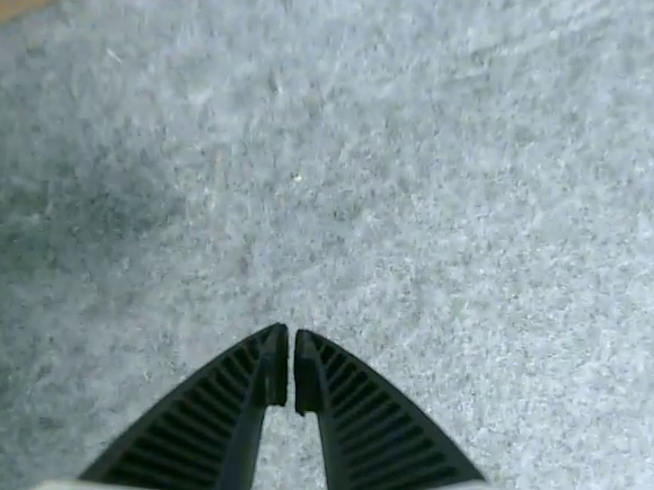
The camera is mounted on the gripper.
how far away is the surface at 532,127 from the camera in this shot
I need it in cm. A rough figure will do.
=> Roughly 20 cm.
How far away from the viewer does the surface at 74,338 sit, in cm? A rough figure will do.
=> Looks like 22 cm.
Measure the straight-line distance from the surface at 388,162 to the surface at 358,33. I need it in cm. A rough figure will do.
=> Looks like 5 cm.
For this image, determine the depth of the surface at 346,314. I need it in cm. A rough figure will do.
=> The surface at 346,314 sits about 22 cm away.
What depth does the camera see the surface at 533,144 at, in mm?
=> That's 204 mm.
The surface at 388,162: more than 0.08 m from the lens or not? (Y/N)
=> Y
